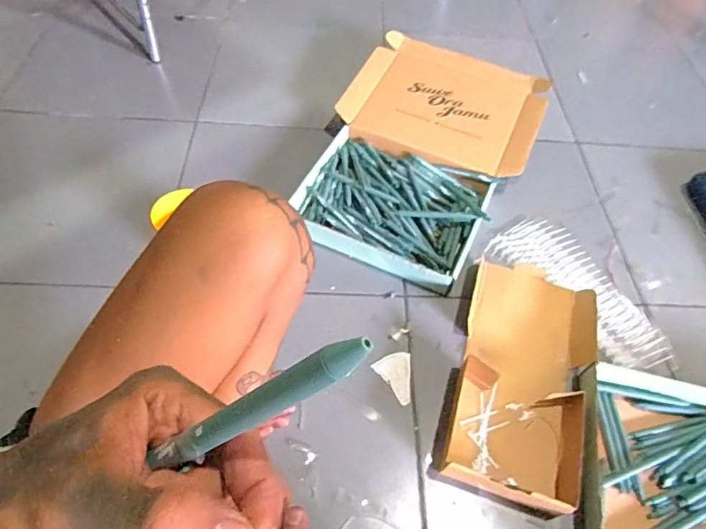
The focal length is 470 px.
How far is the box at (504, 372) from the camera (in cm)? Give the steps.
Edges: (548, 281), (498, 497)
Physical span ≈ 32.4 cm
Span in pixels = √((548 - 498)² + (497 - 281)²) = 222 px
Depth = focal length × physical span / span in pixels = 470 × 32.4 / 222 = 68.6 cm
